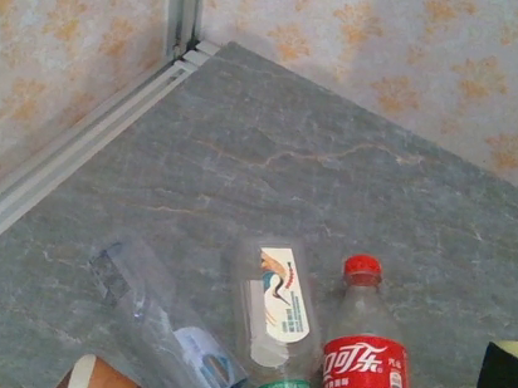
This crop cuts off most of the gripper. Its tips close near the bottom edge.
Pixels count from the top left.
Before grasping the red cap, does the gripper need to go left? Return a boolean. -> False
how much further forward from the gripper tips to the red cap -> Around 27.8cm
